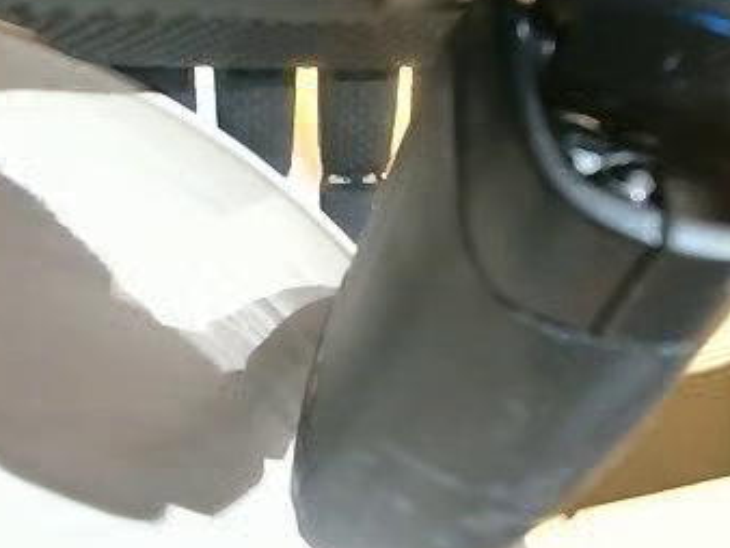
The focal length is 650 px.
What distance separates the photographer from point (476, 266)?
0.183ft

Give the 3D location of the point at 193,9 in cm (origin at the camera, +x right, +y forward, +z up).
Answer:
(-1.6, 5.8, 2.4)

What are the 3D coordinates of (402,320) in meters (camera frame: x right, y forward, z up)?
(0.004, 0.064, -0.005)

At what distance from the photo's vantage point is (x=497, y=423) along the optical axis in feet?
0.21

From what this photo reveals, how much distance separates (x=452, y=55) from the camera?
0.05 m

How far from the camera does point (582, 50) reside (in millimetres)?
50

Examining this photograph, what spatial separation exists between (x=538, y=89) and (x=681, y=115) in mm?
12

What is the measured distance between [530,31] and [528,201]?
1.3 cm

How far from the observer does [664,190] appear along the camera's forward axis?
0.05 metres

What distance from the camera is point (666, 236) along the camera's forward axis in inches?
1.91

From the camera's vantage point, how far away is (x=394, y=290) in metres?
0.06

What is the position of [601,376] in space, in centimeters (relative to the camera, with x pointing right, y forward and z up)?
(2.1, 5.9, -0.9)

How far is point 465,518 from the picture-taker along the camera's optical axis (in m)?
0.07

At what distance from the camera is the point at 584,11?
49 millimetres

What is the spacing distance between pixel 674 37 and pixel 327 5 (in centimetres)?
2.8
